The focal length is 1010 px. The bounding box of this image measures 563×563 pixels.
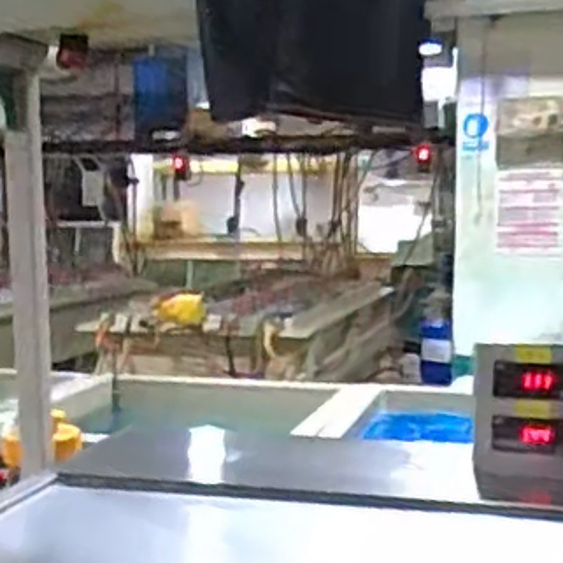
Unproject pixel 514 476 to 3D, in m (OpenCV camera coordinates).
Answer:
(0.313, 0.262, 1.360)

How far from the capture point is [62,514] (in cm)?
119.9

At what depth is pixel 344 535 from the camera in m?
1.310

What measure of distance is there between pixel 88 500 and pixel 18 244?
16.86 inches

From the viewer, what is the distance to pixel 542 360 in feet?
4.386

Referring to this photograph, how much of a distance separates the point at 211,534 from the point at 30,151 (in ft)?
1.961

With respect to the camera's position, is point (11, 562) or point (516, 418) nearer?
point (11, 562)

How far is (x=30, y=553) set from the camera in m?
1.173

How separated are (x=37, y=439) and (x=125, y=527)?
1.153 ft

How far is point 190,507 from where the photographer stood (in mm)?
1278

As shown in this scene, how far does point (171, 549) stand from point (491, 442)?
0.454 m

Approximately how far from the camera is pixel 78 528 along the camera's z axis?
1.189 m

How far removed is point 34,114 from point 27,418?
45.0 cm

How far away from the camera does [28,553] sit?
1174 millimetres

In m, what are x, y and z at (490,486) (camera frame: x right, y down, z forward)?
(0.282, 0.278, 1.367)

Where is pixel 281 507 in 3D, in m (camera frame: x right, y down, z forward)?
(0.000, 0.297, 1.314)

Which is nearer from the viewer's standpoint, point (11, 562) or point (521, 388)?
point (11, 562)

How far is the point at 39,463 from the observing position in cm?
152.6

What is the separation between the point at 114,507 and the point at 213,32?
25.11 inches

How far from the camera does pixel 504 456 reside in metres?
1.363
